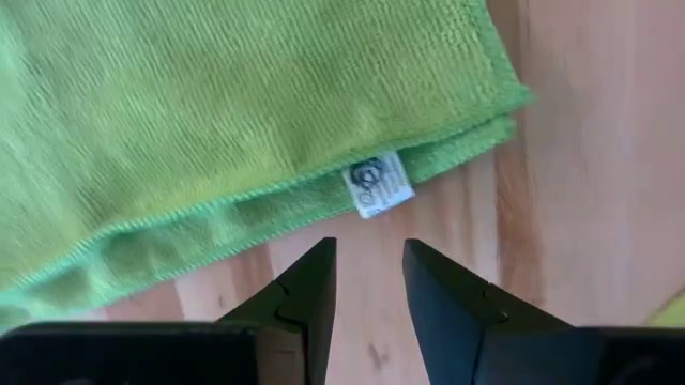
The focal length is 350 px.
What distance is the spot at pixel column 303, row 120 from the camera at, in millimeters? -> Approximately 124 mm.
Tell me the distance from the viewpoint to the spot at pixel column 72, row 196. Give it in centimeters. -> Approximately 13.4 cm.
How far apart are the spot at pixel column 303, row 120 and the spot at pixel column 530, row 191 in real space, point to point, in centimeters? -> Approximately 8.6 cm.
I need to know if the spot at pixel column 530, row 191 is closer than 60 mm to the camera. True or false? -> False.
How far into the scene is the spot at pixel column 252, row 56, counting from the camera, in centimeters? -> Approximately 12.1 cm.
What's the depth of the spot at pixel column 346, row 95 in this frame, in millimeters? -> Approximately 121 mm.
